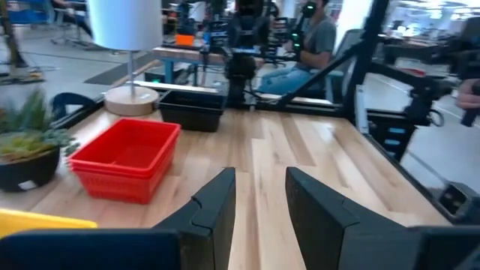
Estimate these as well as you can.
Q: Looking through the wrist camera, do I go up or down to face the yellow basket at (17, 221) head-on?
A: Down from the camera's view.
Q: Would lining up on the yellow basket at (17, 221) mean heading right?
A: No.
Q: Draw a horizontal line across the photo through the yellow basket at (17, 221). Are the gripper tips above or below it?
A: The gripper tips appear above the yellow basket at (17, 221) in the photo.
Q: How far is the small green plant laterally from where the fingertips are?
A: 0.310 meters left.
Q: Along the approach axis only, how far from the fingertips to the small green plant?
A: It's 0.219 meters.
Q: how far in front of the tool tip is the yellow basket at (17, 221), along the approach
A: Close to 0.087 meters.
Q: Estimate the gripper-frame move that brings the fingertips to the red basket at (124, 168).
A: Move the gripper 0.166 meters left, 0.092 meters down and 0.189 meters forward.
